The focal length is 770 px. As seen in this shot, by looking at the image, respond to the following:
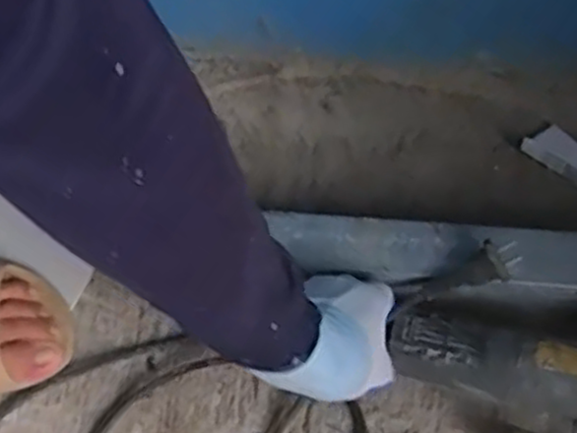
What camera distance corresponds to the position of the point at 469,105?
728mm

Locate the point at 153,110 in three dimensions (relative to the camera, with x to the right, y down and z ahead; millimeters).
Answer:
(-49, -38, 277)

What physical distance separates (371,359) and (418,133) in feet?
0.980

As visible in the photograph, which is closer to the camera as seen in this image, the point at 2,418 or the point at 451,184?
the point at 2,418

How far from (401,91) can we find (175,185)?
486 mm

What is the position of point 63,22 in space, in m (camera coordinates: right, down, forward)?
(-0.066, -0.057, 0.226)

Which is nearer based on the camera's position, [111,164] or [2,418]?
[111,164]

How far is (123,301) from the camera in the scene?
0.673 meters

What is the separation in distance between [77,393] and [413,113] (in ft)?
1.305

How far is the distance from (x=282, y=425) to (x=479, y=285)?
18.9 centimetres

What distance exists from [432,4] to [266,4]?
0.500 ft

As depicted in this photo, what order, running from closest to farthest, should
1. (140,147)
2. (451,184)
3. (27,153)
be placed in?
(27,153) → (140,147) → (451,184)

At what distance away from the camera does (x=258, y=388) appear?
62.7 cm

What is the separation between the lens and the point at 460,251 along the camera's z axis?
608 millimetres

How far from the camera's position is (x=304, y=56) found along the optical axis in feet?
2.523

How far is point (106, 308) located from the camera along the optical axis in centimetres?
67.1

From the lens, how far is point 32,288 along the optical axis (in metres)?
0.663

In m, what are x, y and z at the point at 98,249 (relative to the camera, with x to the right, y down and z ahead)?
(-0.079, 0.014, 0.324)

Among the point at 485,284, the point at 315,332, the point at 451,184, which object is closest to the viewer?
the point at 315,332

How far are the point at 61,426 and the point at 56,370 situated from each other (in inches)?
1.77

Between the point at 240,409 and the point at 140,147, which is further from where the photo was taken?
the point at 240,409

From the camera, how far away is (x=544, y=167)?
689 mm

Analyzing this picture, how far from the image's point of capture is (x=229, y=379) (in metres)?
0.633
